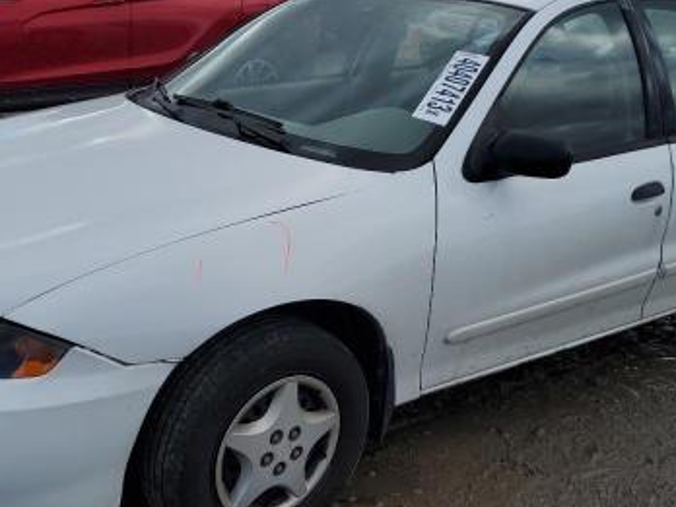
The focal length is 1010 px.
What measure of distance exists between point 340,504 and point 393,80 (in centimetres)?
134

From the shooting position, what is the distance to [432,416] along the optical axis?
12.0 feet

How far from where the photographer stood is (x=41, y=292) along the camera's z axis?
91.1 inches

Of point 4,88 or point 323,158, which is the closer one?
point 323,158

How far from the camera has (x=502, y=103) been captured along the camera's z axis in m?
3.13

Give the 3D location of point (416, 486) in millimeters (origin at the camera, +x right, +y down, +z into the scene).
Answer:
(249, 740, 3189)

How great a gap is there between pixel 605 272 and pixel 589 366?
85cm

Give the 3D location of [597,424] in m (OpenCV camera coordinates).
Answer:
(0.94, 0.62, 3.68)

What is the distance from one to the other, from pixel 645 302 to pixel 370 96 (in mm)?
1318

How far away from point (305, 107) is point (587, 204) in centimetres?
96

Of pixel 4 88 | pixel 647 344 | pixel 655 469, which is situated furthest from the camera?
pixel 4 88

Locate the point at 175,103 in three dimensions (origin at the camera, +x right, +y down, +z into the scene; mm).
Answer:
(-567, -522, 3499)

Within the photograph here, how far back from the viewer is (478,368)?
3.21 meters

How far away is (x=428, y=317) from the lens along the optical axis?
9.65 feet

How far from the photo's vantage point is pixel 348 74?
11.0 feet

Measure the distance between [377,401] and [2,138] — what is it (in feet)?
4.86

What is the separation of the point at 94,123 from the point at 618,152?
177 centimetres

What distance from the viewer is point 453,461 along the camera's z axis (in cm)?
335

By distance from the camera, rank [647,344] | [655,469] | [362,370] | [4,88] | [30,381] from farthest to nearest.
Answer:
[4,88], [647,344], [655,469], [362,370], [30,381]

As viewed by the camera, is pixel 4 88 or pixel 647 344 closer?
pixel 647 344

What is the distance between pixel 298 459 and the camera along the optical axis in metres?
2.77

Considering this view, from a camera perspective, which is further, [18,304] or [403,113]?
[403,113]

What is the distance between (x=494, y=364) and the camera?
326 cm
